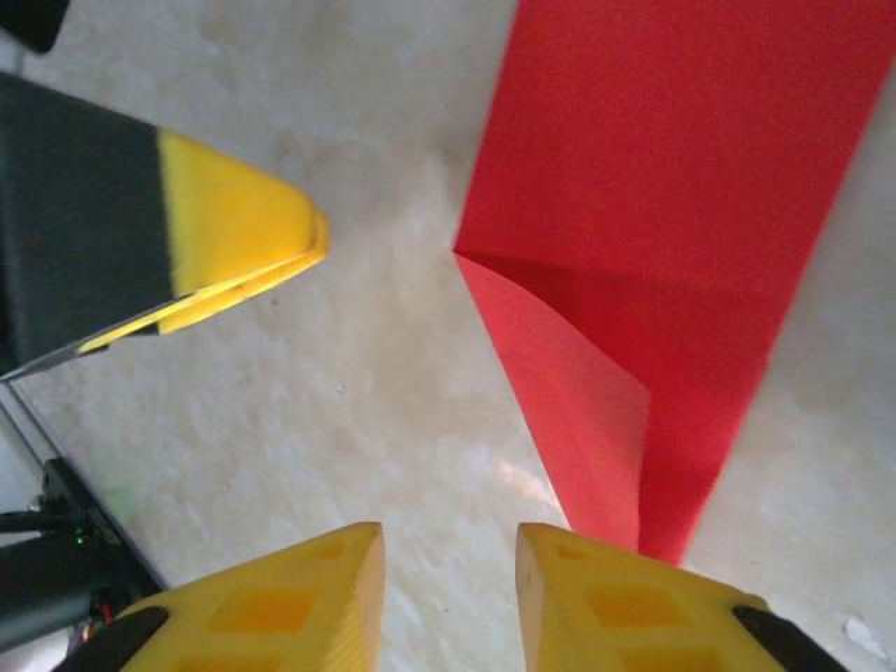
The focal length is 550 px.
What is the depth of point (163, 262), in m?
0.115
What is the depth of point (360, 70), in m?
0.212
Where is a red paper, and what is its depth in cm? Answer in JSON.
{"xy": [669, 143], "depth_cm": 14.4}
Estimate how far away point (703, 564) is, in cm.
14.4
